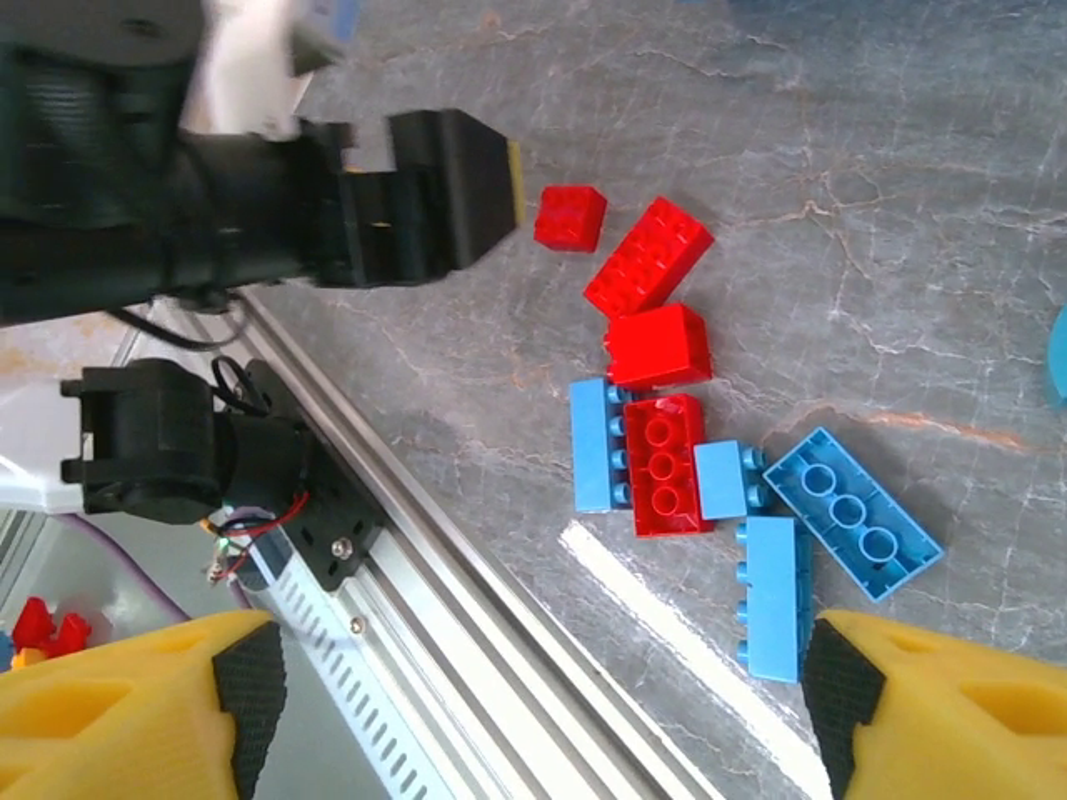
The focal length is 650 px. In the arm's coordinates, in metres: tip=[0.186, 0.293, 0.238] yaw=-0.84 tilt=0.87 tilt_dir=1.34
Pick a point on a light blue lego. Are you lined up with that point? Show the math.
Light blue lego: at (872, 537)
Where the gripper would land if it went straight down: (839, 574)
Error right in the picture ≈ 0.016 m
Error up in the picture ≈ 0.015 m
Picture right, in the arm's axes = (cos(yaw), sin(yaw)) = (cos(-0.84), sin(-0.84)) = (0.667, -0.745)
Picture up, in the arm's axes = (-sin(yaw), cos(yaw)) = (0.745, 0.667)
Move = error right × picture right + error up × picture up = 0.016 × (0.667, -0.745) + 0.015 × (0.745, 0.667) = (0.022, -0.002) m
New position = tip + move = (0.186, 0.293) + (0.022, -0.002) = (0.208, 0.291) m
Distance to move = √(0.022² + (-0.002)²) = 0.022 m
Lined up (within 0.02 m)? 0.022 ≥ 0.02, so no
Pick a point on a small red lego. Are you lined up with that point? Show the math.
Small red lego: at (657, 349)
Where the gripper would land if it went straight down: (839, 574)
Error right in the picture ≈ -0.062 m
Error up in the picture ≈ 0.101 m
Picture right, in the arm's axes = (cos(yaw), sin(yaw)) = (cos(-0.84), sin(-0.84)) = (0.667, -0.745)
Picture up, in the arm's axes = (-sin(yaw), cos(yaw)) = (0.745, 0.667)
Move = error right × picture right + error up × picture up = -0.062 × (0.667, -0.745) + 0.101 × (0.745, 0.667) = (0.034, 0.114) m
New position = tip + move = (0.186, 0.293) + (0.034, 0.114) = (0.220, 0.407) m
Distance to move = √(0.034² + 0.114²) = 0.119 m
Lined up (within 0.02 m)? 0.119 ≥ 0.02, so no
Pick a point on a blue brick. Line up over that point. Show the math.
Blue brick: at (602, 482)
Where the gripper would land if it went straight down: (839, 574)
Error right in the picture ≈ -0.094 m
Error up in the picture ≈ 0.042 m
Picture right, in the arm's axes = (cos(yaw), sin(yaw)) = (cos(-0.84), sin(-0.84)) = (0.667, -0.745)
Picture up, in the arm's axes = (-sin(yaw), cos(yaw)) = (0.745, 0.667)
Move = error right × picture right + error up × picture up = -0.094 × (0.667, -0.745) + 0.042 × (0.745, 0.667) = (-0.031, 0.098) m
New position = tip + move = (0.186, 0.293) + (-0.031, 0.098) = (0.155, 0.391) m
Distance to move = √((-0.031)² + 0.098²) = 0.103 m
Lined up before the move (within 0.02 m)? 0.103 ≥ 0.02, so no
